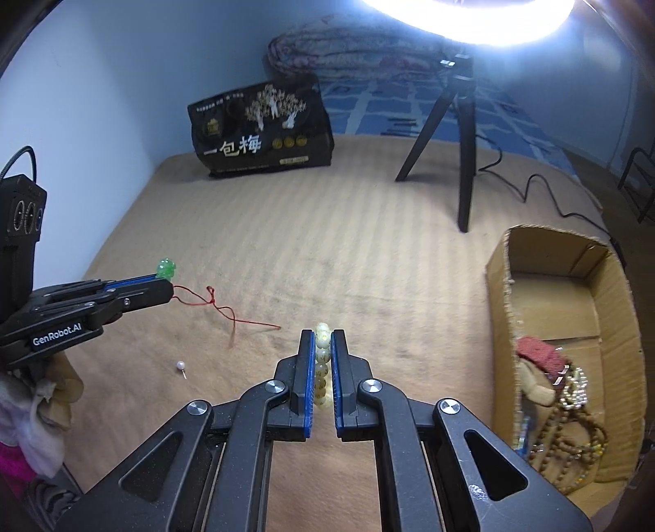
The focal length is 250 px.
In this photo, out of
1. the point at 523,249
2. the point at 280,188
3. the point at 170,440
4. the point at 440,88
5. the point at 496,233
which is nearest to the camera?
the point at 170,440

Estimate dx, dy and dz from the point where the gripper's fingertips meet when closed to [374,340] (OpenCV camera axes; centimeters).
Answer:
(4.4, 2.2, 8.0)

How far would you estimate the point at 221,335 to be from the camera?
0.238 meters

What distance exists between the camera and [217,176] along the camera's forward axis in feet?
1.401

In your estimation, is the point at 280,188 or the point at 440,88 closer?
the point at 280,188

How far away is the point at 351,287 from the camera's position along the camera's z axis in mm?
245

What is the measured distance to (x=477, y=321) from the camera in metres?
0.197

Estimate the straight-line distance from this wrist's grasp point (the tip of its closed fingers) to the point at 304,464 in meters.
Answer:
0.119

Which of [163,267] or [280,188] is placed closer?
[163,267]

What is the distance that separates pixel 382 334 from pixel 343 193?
8.01 inches

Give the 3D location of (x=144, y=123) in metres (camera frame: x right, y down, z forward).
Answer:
(-0.442, -0.371, 0.429)

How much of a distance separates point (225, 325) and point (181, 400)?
0.096 meters

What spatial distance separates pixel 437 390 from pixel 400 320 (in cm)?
7.1

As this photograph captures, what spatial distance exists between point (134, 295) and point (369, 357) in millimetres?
186

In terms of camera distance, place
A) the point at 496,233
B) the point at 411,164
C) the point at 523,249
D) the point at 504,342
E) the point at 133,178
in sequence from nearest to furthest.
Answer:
the point at 504,342 → the point at 523,249 → the point at 496,233 → the point at 411,164 → the point at 133,178

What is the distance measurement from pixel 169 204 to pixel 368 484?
518 millimetres

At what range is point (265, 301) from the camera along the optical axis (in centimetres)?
25.2

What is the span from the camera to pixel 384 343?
0.674 feet

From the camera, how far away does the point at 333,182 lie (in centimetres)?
35.1

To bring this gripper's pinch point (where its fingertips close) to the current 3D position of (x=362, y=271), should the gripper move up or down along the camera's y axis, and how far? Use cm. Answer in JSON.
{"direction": "up", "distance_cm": 3.7}

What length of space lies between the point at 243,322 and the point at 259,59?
3.507ft

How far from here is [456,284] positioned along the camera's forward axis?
22.4 centimetres

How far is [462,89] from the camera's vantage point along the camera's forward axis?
7.16 inches

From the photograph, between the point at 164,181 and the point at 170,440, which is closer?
the point at 170,440

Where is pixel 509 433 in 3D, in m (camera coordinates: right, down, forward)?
(0.117, 0.101, 0.100)

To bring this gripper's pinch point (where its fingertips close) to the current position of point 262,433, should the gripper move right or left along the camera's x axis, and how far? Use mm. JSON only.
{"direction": "left", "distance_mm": 18}

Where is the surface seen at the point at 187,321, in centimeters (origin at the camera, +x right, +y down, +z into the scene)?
(-15.3, 5.6, 25.4)
